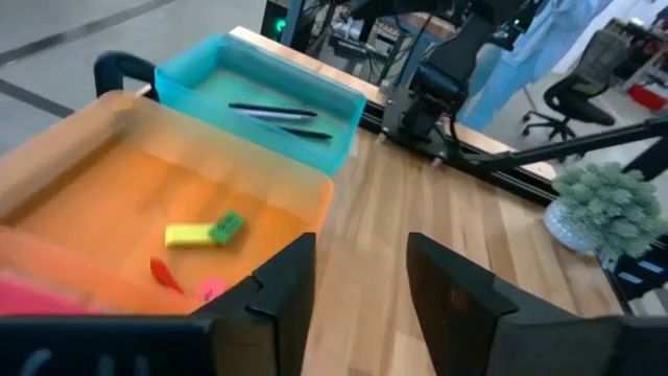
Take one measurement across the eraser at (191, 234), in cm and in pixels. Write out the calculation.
Physical size ~ 3.9 cm
Edges: (165, 235), (207, 234)
Apparent size = sqrt((207 - 165)**2 + (235 - 234)**2) = 42 px
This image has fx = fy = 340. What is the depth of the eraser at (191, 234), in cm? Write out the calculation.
Depth = focal length * physical size / apparent size = 340 * 3.9 / 42 = 31.6 cm
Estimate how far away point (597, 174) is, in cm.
49.6
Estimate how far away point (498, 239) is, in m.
0.508
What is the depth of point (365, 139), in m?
0.571
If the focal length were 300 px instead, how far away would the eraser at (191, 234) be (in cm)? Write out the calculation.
Depth = focal length * physical size / apparent size = 300 * 3.9 / 42 = 27.9 cm
